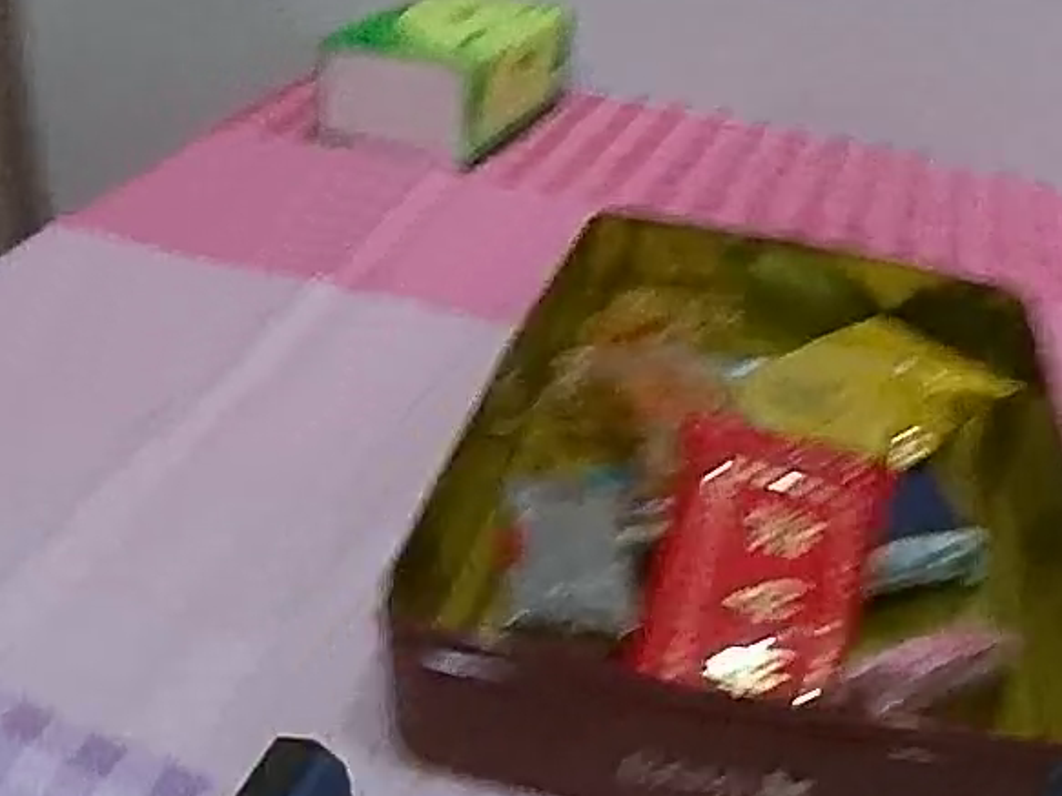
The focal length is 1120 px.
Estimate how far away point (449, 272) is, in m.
0.48
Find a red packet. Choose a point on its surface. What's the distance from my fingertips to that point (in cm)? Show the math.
Where the fingertips would meet: at (690, 734), depth: about 13.1 cm
Red packet: at (760, 572), depth: about 28.8 cm
Forward = object depth - fingertip depth = 28.8 - 13.1 = 15.7 cm
Right of the fingertips: about 1.8 cm
Down from the fingertips: about -0.1 cm
Distance = sqrt(forward^2 + right^2 + down^2) = sqrt(15.7^2 + 1.8^2 + (-0.1)^2) = 15.8 cm
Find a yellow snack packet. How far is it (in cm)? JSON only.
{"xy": [880, 392], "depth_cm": 37.6}
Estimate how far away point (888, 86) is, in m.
0.66
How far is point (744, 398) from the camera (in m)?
0.35
